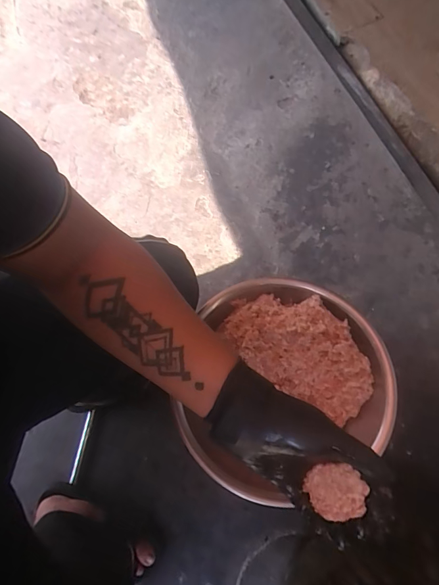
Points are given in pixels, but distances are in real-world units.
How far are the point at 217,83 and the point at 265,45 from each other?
0.598 feet

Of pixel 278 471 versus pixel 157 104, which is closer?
pixel 278 471

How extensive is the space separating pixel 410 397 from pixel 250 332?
0.48m

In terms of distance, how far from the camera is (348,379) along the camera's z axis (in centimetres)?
53.5

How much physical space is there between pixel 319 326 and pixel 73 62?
1.25m

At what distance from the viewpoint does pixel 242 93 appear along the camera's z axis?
1.10 metres

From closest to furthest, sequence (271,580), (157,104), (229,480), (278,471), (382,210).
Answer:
(278,471)
(229,480)
(271,580)
(382,210)
(157,104)

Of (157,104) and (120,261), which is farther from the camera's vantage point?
(157,104)

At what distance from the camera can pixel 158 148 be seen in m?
1.10

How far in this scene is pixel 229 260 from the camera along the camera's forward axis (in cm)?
97.8

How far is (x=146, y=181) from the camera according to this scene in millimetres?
1066

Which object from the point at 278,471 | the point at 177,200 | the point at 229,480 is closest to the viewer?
the point at 278,471

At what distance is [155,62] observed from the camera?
1207mm

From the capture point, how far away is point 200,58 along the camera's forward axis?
1178mm

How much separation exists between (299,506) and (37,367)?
0.39 metres

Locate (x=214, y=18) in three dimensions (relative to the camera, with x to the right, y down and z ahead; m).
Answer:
(-0.015, -0.855, 1.147)

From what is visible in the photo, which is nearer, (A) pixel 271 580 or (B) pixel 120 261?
(B) pixel 120 261

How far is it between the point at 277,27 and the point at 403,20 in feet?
1.16

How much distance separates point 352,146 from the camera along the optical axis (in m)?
0.94

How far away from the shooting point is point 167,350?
34.3 centimetres

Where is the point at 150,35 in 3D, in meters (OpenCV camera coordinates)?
(-0.235, -0.878, 1.255)

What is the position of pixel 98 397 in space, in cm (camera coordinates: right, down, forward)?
(-17.9, 15.7, 54.6)

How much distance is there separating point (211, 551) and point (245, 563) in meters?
0.07
